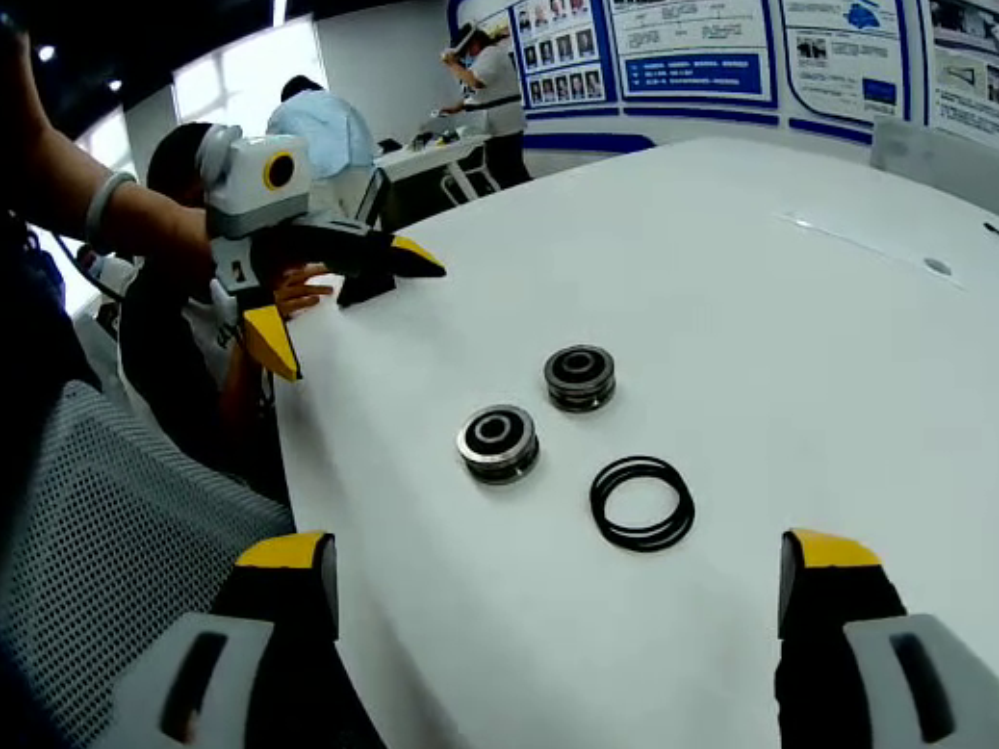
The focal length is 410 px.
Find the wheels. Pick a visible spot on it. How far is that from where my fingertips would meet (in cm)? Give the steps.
Where the fingertips would meet: pixel (570, 534), depth ≈ 12.5 cm
Wheels: pixel (497, 441), depth ≈ 19.8 cm
Ahead = object depth - fingertip depth = 19.8 - 12.5 = 7.3 cm
Right of the fingertips ≈ -3.4 cm
Down from the fingertips ≈ -1.5 cm
Distance = √(ahead² + right² + down²) = √(7.3² + (-3.4)² + (-1.5)²) = 8.2 cm
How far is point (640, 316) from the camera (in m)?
0.31
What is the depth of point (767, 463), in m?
0.18
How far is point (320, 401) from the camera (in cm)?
27.7
